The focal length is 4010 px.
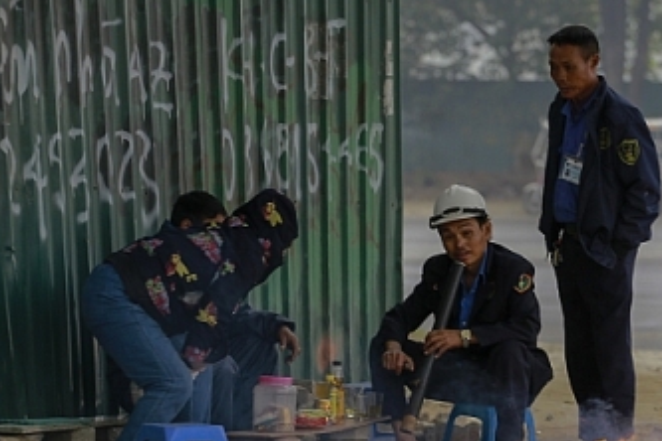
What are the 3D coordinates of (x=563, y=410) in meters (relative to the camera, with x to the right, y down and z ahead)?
(1.37, 1.12, 23.58)

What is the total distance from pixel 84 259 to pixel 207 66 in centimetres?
160

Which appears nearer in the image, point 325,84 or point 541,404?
point 325,84

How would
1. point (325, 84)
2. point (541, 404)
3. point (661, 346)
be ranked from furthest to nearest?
point (661, 346) → point (541, 404) → point (325, 84)

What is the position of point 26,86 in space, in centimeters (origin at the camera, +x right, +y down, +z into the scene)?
(-131, -58, 1738)

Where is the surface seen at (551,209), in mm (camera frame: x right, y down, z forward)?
(948, -47, 17230)

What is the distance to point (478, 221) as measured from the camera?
56.6ft

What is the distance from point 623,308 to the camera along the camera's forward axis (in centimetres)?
1711

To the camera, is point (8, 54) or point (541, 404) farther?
point (541, 404)

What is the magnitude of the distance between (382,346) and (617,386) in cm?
105

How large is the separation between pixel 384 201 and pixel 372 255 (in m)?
0.31

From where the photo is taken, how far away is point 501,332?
56.1ft

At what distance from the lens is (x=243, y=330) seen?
17863 mm

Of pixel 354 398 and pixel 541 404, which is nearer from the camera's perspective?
pixel 354 398

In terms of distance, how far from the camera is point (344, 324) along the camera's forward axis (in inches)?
819

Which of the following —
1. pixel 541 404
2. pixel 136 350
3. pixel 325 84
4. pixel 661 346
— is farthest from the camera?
pixel 661 346

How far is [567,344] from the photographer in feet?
57.7

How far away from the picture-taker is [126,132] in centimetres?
1834

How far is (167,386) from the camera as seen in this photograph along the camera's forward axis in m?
16.5

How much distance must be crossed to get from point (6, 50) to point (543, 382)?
2720 mm

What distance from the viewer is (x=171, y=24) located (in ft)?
61.6

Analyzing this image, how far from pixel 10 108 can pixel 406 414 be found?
2185mm

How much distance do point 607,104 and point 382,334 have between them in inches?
56.9
